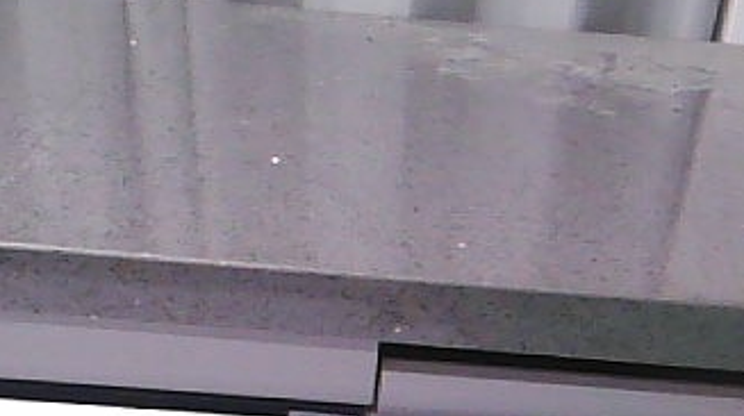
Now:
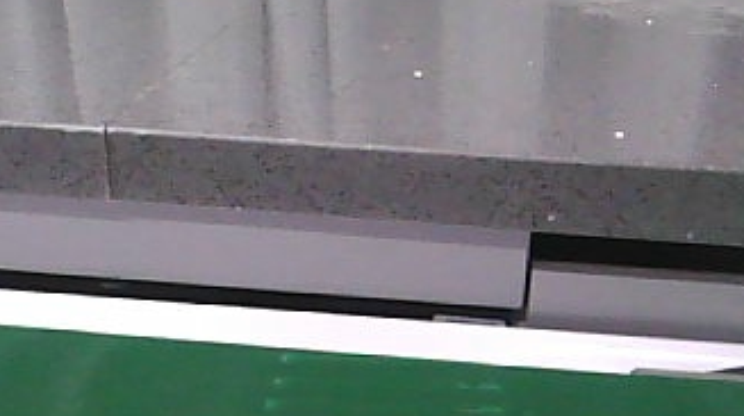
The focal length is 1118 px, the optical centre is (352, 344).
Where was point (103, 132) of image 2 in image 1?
out of view
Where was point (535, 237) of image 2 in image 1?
[383, 346]
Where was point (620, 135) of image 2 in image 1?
[462, 244]
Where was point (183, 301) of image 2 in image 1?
[40, 397]
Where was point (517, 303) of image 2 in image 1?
[368, 400]
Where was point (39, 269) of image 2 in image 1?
out of view
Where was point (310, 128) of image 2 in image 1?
[166, 237]
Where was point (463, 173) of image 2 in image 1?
[314, 288]
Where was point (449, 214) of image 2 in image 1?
[301, 325]
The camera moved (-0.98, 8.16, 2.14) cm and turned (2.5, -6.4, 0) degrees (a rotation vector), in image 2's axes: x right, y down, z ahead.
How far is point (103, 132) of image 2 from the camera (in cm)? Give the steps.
Match in image 1: out of view, so can't triangulate
Depth by eye ~ 56.5 cm
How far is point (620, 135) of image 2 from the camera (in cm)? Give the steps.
Match in image 1: (462, 244)
Lens distortion: small
With the camera's turn undone = (462, 244) rotated by (-2.5, 6.4, 0) degrees = (590, 292)
Shift in y = 292 - 135 = 157 px
Pixels from centre = 292 - 344 = -52 px
Depth = (focal length * move down - pixels from centre * move ahead) / shift = (1118 * 8.16 - (-52) * 2.14) / 157 = (9122.88 - (-111.28)) / 157 = 9234.16 / 157 = 58.8 cm
